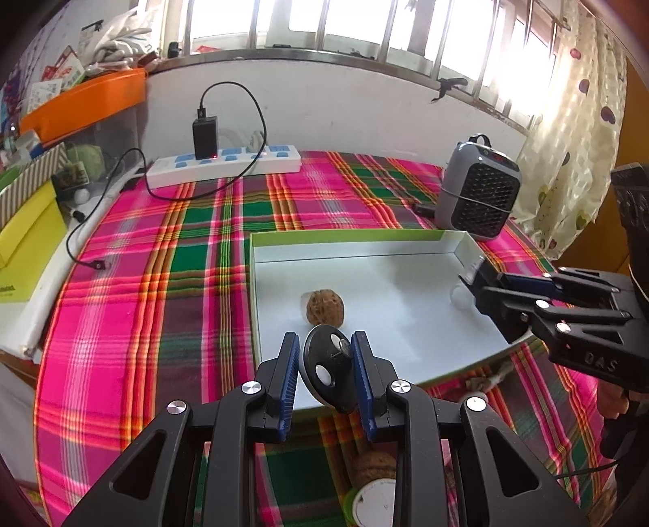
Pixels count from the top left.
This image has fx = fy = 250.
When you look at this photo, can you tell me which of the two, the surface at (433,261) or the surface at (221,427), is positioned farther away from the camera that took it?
the surface at (433,261)
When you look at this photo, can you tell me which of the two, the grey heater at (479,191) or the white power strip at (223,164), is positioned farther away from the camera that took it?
the white power strip
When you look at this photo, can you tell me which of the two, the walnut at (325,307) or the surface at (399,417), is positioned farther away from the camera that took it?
the walnut at (325,307)
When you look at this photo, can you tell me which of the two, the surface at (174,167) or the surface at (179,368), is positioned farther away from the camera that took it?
the surface at (174,167)
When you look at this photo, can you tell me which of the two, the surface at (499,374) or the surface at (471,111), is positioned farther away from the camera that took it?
the surface at (471,111)
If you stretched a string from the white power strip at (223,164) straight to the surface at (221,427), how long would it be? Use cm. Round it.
37 centimetres
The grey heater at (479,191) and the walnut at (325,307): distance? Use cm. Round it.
25 centimetres
